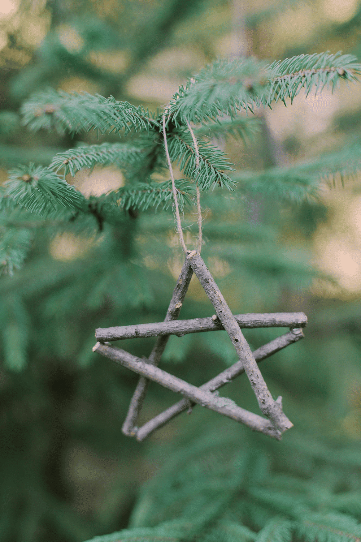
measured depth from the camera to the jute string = 0.239 meters
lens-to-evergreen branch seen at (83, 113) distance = 0.230 meters
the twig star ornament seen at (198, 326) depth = 0.255 meters
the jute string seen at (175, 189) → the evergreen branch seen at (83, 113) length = 0.071 meters
